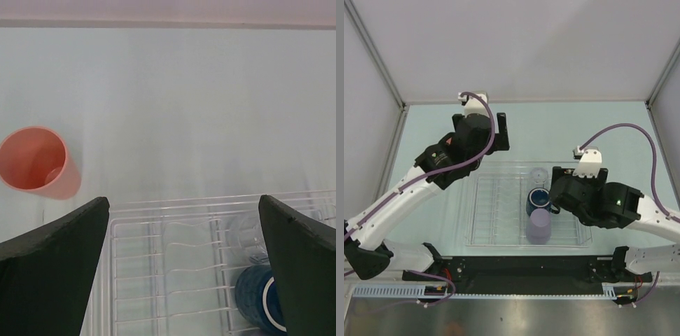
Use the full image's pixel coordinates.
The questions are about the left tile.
Is the salmon-pink tumbler at <32, 161> on the left or right of the gripper as seen in the photo?
Left
How far ahead along the tool axis is the salmon-pink tumbler at <32, 161> from the TCP?
18.6 centimeters
